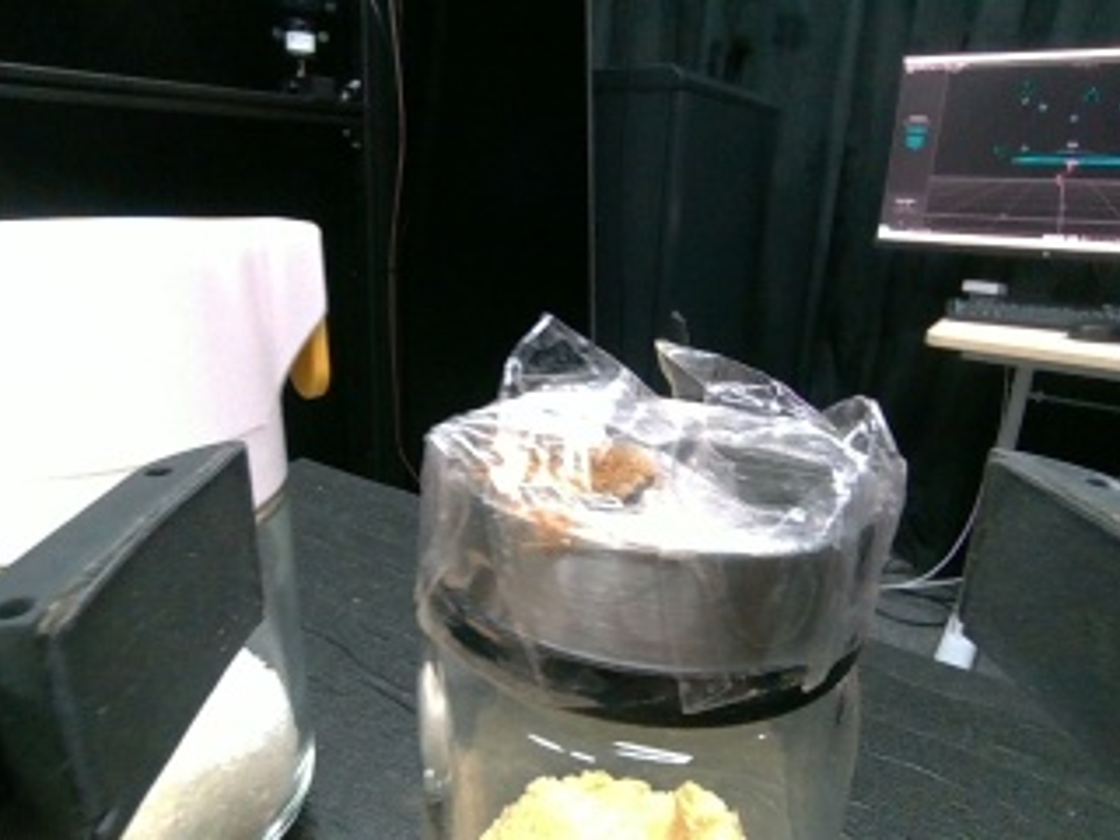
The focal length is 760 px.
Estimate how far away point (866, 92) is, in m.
1.76
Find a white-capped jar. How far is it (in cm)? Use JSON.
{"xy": [96, 404], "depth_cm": 11.2}
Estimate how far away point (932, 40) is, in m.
1.67
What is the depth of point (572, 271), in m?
1.34
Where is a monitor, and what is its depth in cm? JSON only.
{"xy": [1083, 148], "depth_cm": 136.9}
